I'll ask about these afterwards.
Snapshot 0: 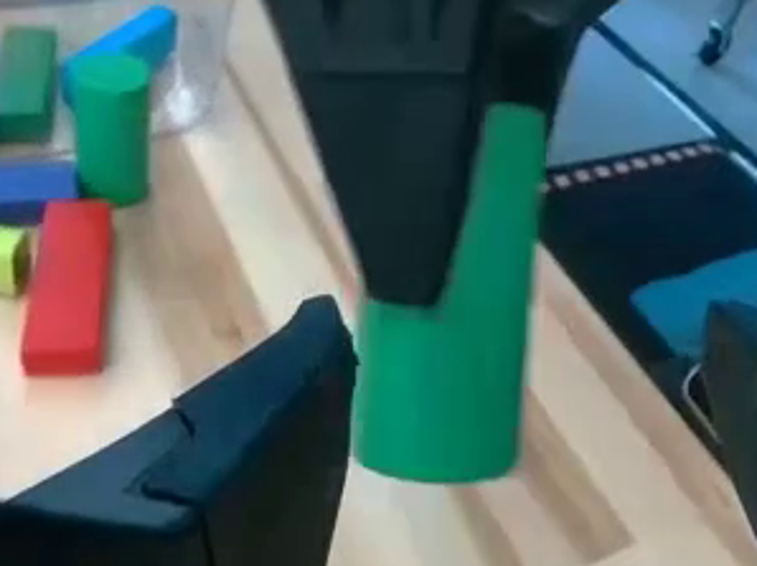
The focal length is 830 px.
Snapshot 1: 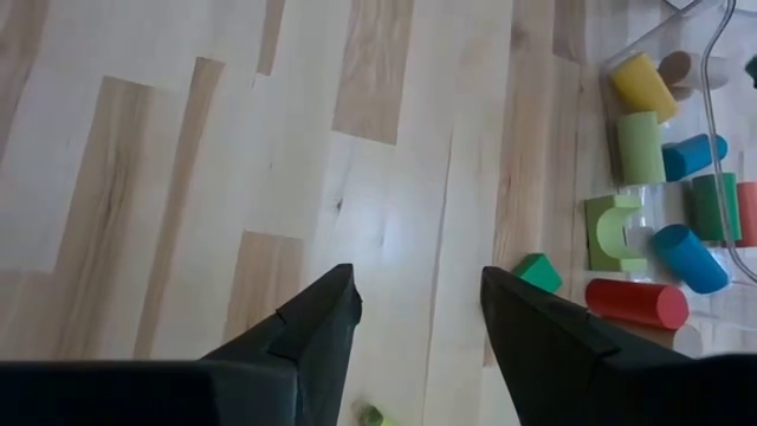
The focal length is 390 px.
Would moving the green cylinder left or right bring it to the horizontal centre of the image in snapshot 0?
right
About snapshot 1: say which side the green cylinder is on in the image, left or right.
right
